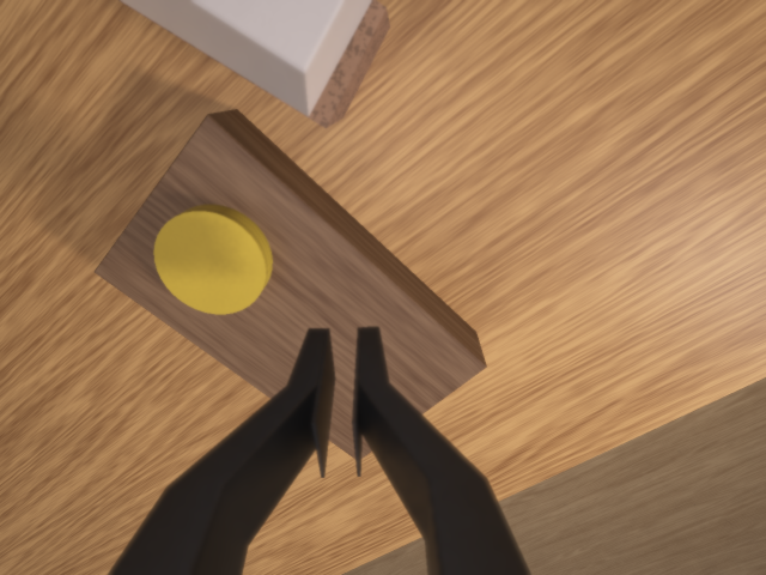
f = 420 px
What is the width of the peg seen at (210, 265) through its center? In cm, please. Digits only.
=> 4
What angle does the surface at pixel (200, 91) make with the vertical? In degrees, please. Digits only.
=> 90
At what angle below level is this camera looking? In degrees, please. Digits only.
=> 64
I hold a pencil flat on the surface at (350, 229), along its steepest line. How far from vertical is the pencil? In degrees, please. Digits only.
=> 0
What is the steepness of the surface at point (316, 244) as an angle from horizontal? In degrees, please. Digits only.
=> 0
